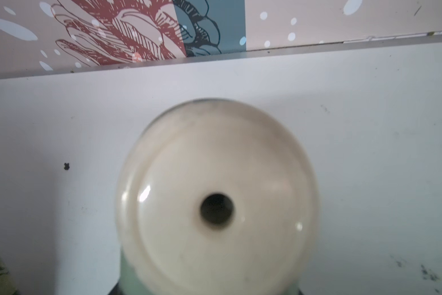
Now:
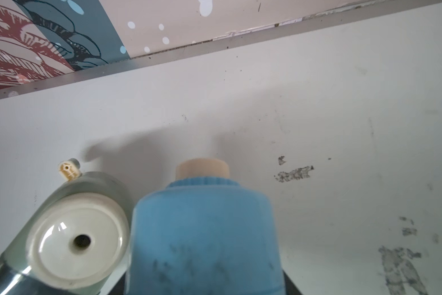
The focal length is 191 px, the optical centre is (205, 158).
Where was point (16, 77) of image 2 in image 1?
[132, 54]
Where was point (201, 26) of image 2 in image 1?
[338, 25]
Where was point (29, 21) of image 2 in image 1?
[170, 1]
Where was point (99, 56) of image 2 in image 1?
[216, 45]
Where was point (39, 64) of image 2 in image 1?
[158, 45]
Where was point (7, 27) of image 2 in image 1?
[149, 5]
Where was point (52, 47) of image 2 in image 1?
[178, 29]
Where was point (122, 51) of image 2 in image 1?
[241, 42]
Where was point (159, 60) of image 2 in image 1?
[281, 54]
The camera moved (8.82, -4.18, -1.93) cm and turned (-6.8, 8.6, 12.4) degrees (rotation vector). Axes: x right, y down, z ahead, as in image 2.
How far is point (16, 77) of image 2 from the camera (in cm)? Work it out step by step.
Match in image 1: (132, 54)
Lens distortion: small, but non-square pixels can throw off triangulation
Estimated depth ≈ 28.1 cm
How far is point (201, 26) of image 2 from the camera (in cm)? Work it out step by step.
Match in image 1: (338, 25)
Lens distortion: small, but non-square pixels can throw off triangulation
Estimated depth ≈ 23.9 cm
